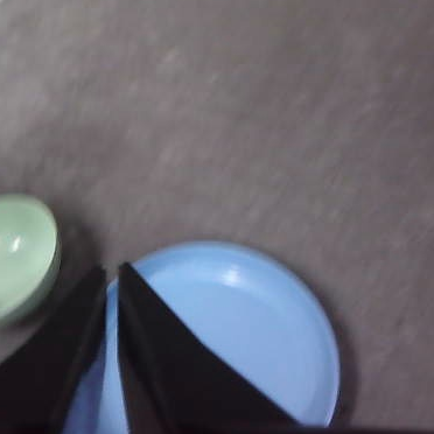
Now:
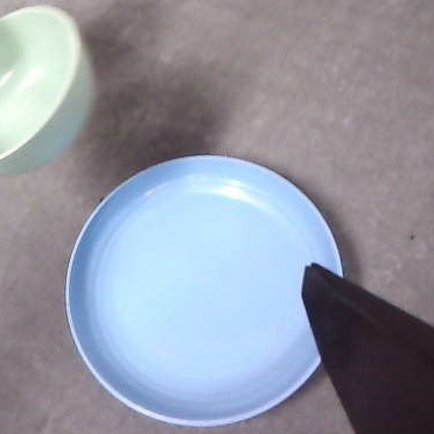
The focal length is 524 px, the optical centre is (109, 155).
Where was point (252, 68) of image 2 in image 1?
[245, 165]
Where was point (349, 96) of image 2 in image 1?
[334, 191]
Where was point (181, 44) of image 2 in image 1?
[180, 143]
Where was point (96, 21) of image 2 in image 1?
[102, 122]
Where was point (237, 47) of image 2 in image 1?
[231, 146]
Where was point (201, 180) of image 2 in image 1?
[202, 267]
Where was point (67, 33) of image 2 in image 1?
moved
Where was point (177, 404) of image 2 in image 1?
out of view
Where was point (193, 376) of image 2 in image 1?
out of view
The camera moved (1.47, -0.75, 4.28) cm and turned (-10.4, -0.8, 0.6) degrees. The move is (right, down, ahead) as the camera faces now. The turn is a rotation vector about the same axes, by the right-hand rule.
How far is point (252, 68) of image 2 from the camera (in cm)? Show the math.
Match in image 1: (245, 165)
Lens distortion: small
Without the rotation = (245, 165) rotated by (10.4, 0.8, -0.6) degrees = (254, 67)
Parallax in x = 254 - 252 = 2 px, too small to triangulate
Depth by eye ≈ 49.8 cm
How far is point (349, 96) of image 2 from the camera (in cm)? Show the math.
Match in image 1: (334, 191)
Lens distortion: small
Without the rotation = (334, 191) rotated by (10.4, 0.8, -0.6) degrees = (344, 93)
Parallax in x = 344 - 349 = -5 px, too small to triangulate
Depth by eye ≈ 44.8 cm
